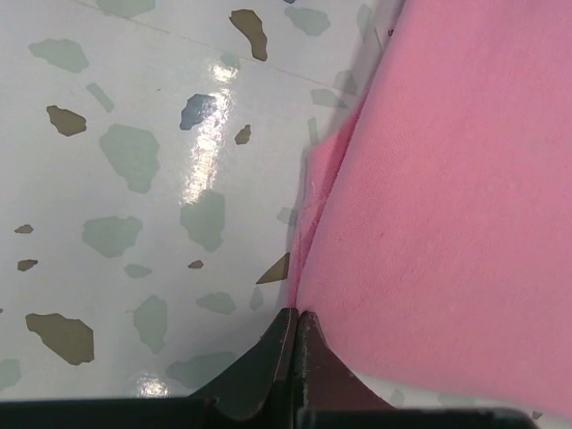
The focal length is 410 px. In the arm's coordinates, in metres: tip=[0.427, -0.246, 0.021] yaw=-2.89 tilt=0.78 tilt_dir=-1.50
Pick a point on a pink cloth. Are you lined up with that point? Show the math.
Pink cloth: at (469, 253)
Where the gripper would land if lowered straight down: (295, 313)
Gap right in the picture ≈ 0.072 m
Gap up in the picture ≈ 0.023 m
Picture right, in the arm's axes = (cos(yaw), sin(yaw)) = (cos(-2.89), sin(-2.89)) = (-0.969, -0.249)
Picture up, in the arm's axes = (-sin(yaw), cos(yaw)) = (0.249, -0.969)
Move = gap right × picture right + gap up × picture up = 0.072 × (-0.969, -0.249) + 0.023 × (0.249, -0.969) = (-0.064, -0.040) m
Goal = tip + move = (0.427, -0.246) + (-0.064, -0.040) = (0.363, -0.286) m
Length of the move = √((-0.064)² + (-0.040)²) = 0.075 m
Lined up (within 0.02 m)? 0.075 ≥ 0.02, so no
